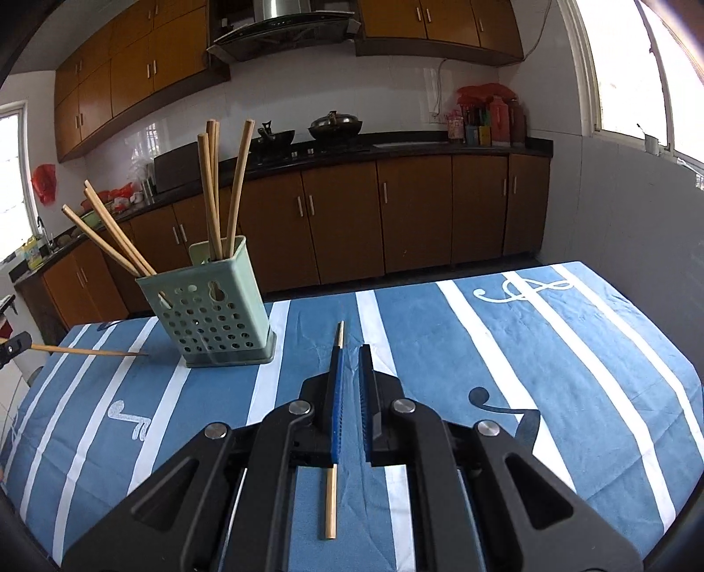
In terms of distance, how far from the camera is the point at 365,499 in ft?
0.548

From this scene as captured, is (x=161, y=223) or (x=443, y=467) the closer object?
(x=443, y=467)

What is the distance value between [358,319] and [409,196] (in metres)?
1.170

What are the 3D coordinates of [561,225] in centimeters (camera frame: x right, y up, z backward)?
(135.4, 38.9, -133.5)

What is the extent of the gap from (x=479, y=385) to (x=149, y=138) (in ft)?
8.120

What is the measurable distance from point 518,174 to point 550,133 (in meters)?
0.427

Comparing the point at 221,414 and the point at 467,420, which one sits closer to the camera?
the point at 467,420

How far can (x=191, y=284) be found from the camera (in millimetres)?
245

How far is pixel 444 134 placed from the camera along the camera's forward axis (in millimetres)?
1696

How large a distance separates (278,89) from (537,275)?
189.6 centimetres

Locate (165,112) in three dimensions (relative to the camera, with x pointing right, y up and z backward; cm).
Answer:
(-143.0, 132.8, -139.2)

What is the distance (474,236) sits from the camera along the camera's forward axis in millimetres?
1522

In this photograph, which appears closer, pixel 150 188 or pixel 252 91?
pixel 252 91

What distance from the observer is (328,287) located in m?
1.653

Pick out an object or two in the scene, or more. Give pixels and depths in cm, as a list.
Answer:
- chopstick [331, 502]: 16.5 cm

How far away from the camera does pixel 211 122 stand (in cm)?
15.4

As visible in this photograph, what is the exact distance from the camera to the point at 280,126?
160.8 cm

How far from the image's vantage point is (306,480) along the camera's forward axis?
0.185m
